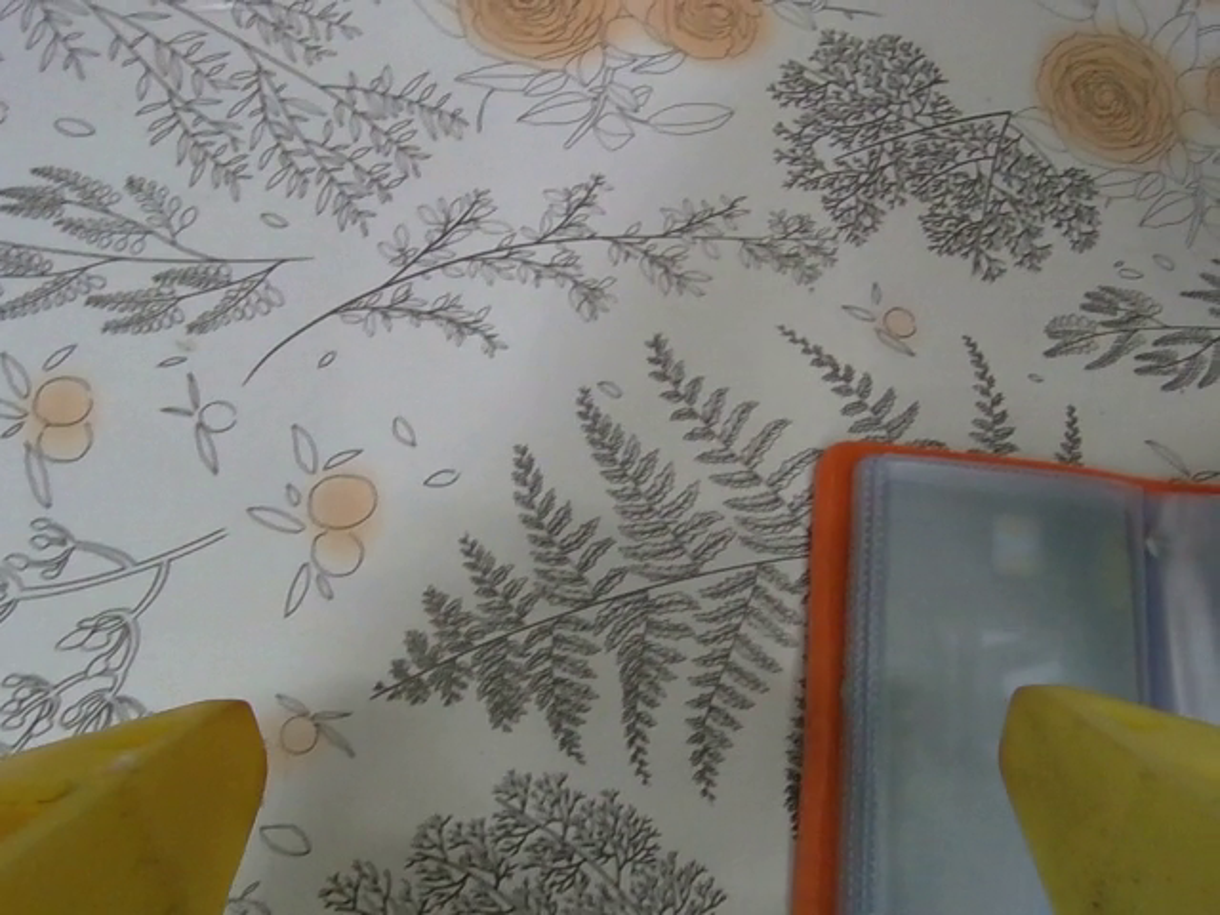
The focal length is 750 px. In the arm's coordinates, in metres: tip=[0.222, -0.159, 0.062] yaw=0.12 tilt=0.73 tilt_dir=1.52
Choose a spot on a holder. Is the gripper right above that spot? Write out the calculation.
Holder: at (992, 649)
Where the gripper would land: (591, 707)
Offset right in the image ~ 0.083 m
Offset up in the image ~ 0.009 m
Image right, in the arm's axes = (cos(yaw), sin(yaw)) = (cos(0.12), sin(0.12)) = (0.993, 0.120)
Image up, in the arm's axes = (-sin(yaw), cos(yaw)) = (-0.120, 0.993)
Move = offset right * image right + offset up * image up = 0.083 * (0.993, 0.120) + 0.009 * (-0.120, 0.993) = (0.081, 0.019) m
New position = tip + move = (0.222, -0.159) + (0.081, 0.019) = (0.303, -0.140) m
Distance to move = sqrt(0.081**2 + 0.019**2) = 0.083 m
Lined up (within 0.02 m)? 0.083 >= 0.02, so no
